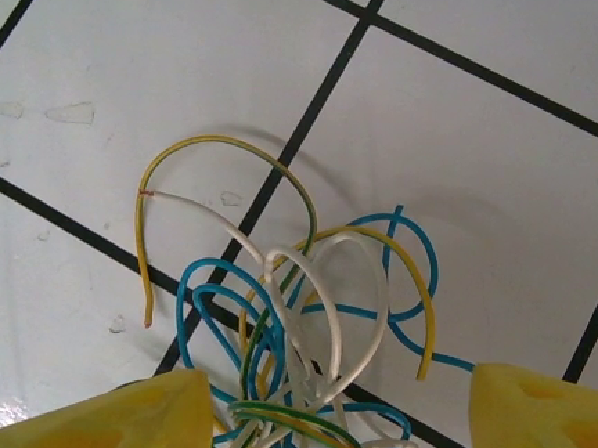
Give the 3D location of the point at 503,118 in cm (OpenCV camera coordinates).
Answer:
(6.1, -3.1, 15.8)

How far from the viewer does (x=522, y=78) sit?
0.16 meters

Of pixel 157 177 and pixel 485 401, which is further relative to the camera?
pixel 157 177

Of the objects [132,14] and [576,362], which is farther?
[132,14]

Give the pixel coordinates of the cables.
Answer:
[299, 342]

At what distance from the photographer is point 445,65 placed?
0.16m

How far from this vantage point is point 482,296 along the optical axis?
15.3cm

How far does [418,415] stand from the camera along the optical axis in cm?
15.1

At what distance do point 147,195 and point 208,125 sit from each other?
0.091ft

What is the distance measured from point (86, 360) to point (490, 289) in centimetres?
11.7

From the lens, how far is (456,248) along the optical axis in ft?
0.51

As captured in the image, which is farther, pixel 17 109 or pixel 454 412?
pixel 17 109

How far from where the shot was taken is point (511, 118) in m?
0.16

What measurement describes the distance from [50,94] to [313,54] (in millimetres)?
83

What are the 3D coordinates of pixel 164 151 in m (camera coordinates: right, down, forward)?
(-0.040, -0.022, 0.166)

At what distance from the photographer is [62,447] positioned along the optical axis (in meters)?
0.07

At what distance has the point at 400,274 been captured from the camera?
0.510 ft

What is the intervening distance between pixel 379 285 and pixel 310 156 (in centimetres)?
4.3
